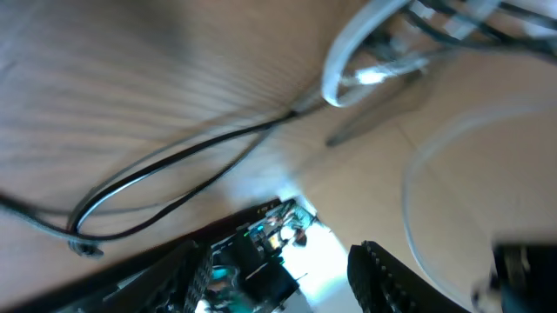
The spot at pixel 256,290 sits 44.2 cm from the camera.
Comparing the spot at pixel 318,59 with the spot at pixel 128,132, the object at greater depth is the spot at pixel 318,59.
The straight-line distance between the spot at pixel 318,59 and the spot at pixel 128,132 is 10.7 cm.
The range from the camera to the spot at pixel 395,216 is 91.4 cm.
The Euclidean distance from the spot at pixel 395,216 to the spot at pixel 113,79 measures 95.3 cm.
The camera sees the spot at pixel 197,142 at a depth of 16.4 cm.
Ranking the spot at pixel 236,128 and the spot at pixel 113,79 by depth, the farther comes out as the spot at pixel 236,128.
Measured point to point, the spot at pixel 197,142 and the spot at pixel 236,128 are 2.7 cm apart.
